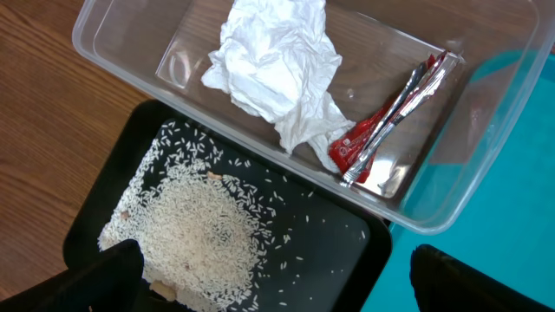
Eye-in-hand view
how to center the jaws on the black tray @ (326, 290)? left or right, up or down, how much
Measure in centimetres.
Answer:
4.8 cm to the right and 16.9 cm down, roughly.
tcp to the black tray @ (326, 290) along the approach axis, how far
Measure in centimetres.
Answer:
12.0 cm or so.
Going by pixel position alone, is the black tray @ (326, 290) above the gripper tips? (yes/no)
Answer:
No.
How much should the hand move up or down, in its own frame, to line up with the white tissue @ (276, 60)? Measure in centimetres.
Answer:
The gripper's vertical error to the white tissue @ (276, 60), expressed in its own frame, is 3.7 cm up.
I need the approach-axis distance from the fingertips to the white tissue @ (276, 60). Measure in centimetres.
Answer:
Roughly 21.1 cm ahead of the tips.
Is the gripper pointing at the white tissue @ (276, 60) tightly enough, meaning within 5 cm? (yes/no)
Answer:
Yes.
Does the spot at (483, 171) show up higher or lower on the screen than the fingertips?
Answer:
The spot at (483, 171) is higher in the frame.
